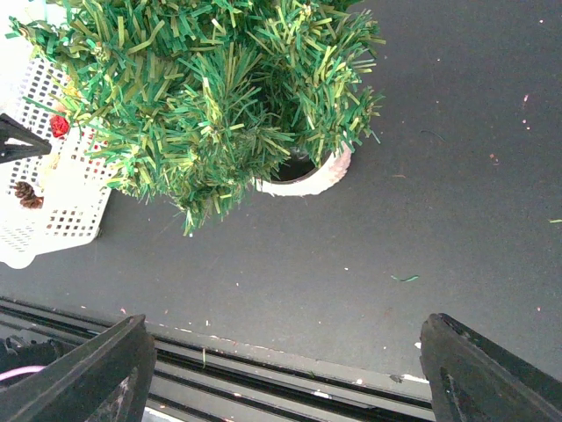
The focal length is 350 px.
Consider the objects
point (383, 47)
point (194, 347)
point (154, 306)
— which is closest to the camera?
point (383, 47)

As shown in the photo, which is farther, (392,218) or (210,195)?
(392,218)

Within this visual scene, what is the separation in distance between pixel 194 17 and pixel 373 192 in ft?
0.788

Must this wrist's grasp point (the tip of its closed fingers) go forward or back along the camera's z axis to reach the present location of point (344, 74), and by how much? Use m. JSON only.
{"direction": "forward", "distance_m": 0.063}

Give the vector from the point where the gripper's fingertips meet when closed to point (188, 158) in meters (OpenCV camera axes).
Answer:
(-0.048, -0.061, 0.080)

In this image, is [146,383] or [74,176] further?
[74,176]

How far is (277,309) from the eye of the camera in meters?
0.374

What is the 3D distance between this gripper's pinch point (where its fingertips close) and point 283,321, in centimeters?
28.6

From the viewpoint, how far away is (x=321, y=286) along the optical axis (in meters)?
0.355

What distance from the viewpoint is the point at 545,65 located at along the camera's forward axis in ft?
0.962

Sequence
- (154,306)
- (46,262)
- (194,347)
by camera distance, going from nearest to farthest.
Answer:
(194,347) < (154,306) < (46,262)

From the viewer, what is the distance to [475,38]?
32.2cm

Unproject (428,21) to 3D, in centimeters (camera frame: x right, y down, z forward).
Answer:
(15.4, -19.3, 34.5)

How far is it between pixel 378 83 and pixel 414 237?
0.166 meters

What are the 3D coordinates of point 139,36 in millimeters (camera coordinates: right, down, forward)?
(-62, -79, 153)

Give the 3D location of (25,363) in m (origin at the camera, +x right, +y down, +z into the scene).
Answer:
(-0.345, 0.207, 0.466)

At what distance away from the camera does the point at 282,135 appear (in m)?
0.210

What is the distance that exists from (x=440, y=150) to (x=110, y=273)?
46.5 centimetres

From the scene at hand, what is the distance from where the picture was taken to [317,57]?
16.5cm

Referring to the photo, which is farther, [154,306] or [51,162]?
[51,162]

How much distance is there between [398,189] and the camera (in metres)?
0.335

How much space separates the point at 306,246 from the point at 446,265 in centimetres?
13.6

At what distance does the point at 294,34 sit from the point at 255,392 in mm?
348

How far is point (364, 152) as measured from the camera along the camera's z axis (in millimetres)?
355

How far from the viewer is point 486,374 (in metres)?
0.064

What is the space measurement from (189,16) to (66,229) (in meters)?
0.408

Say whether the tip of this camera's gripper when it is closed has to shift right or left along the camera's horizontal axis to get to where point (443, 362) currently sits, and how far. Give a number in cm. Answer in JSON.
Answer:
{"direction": "right", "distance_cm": 3.7}
